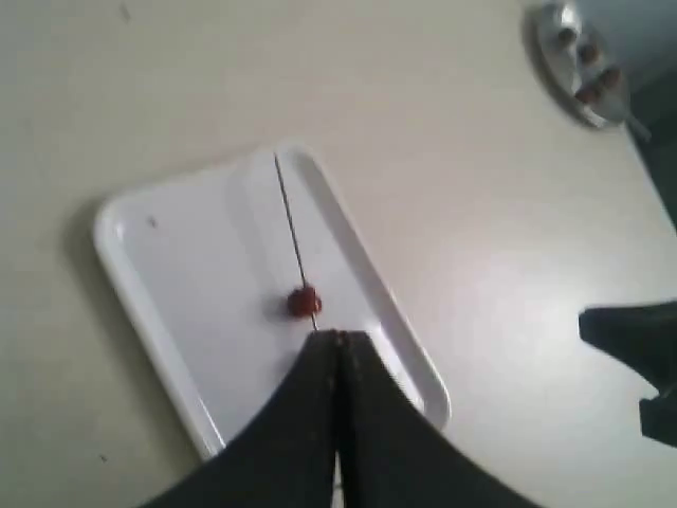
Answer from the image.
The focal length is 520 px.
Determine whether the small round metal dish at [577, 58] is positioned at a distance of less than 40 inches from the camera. Yes.
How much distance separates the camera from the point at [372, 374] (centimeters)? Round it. 9 centimeters.
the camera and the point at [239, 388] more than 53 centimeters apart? No.
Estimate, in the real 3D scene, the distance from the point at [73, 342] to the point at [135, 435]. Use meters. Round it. 0.07 meters.
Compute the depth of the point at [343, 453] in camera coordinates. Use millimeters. 101 millimeters.
